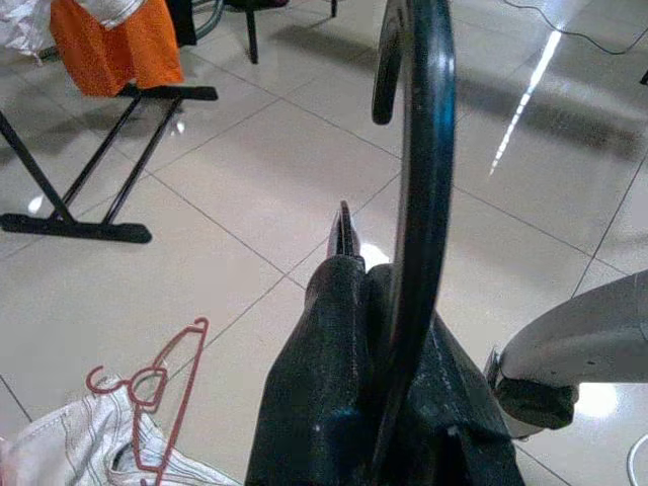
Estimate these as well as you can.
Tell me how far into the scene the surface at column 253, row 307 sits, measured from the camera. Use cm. 93.4 cm from the camera.
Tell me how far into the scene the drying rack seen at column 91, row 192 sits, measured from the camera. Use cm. 113.6 cm from the camera.
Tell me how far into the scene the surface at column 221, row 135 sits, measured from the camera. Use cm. 130.4 cm from the camera.
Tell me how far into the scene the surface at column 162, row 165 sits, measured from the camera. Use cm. 121.1 cm from the camera.
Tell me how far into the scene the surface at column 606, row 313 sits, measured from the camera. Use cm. 37.8 cm from the camera.
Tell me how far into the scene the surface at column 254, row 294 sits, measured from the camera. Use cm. 95.5 cm from the camera.
